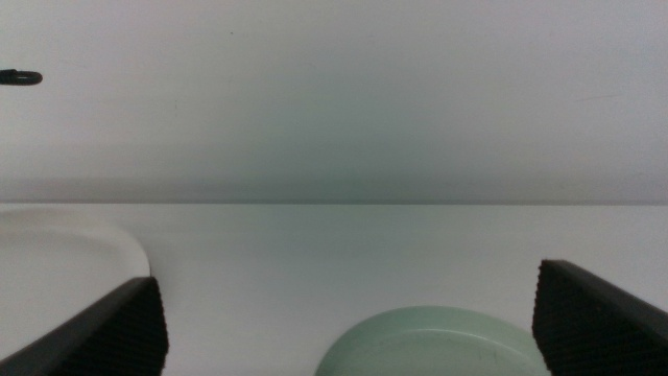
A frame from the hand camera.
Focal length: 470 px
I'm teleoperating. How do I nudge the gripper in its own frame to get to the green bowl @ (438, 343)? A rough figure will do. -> Right 0.08 metres, down 0.18 metres, forward 0.23 metres
